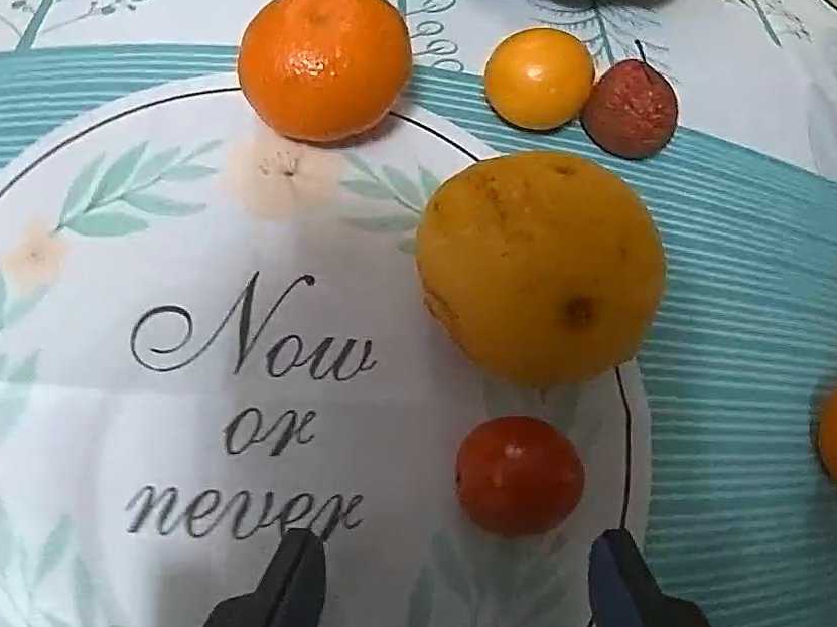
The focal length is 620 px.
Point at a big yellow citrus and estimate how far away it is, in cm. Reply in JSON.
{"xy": [539, 270], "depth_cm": 11.4}
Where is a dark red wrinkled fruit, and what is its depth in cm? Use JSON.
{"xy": [632, 109], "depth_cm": 16.9}
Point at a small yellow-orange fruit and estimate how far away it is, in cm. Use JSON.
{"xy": [539, 75], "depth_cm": 15.9}
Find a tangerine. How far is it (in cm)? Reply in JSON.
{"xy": [323, 62], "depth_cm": 13.1}
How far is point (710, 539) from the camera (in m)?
0.159
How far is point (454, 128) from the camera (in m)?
0.174
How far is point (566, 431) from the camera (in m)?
0.156
